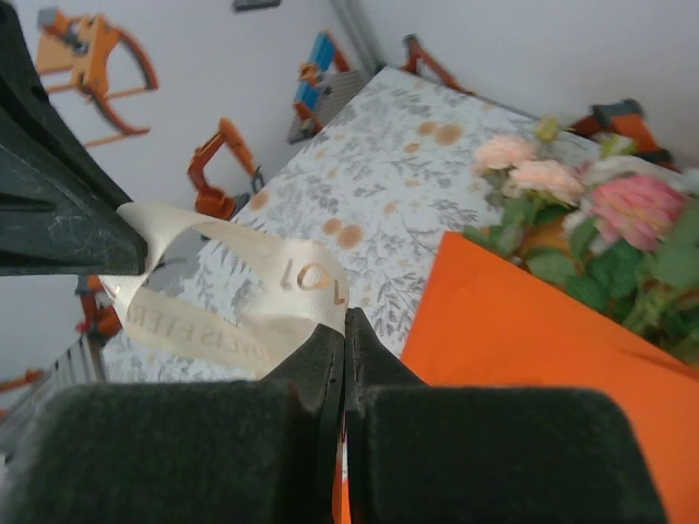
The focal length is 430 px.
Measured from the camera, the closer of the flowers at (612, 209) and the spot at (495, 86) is the flowers at (612, 209).
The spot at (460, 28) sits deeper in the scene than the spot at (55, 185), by 0.42 meters.
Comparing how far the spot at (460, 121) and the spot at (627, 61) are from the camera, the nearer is the spot at (627, 61).
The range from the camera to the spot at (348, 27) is 0.75 meters.
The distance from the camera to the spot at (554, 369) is 0.36 meters.
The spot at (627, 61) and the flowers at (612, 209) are 0.16 meters apart.
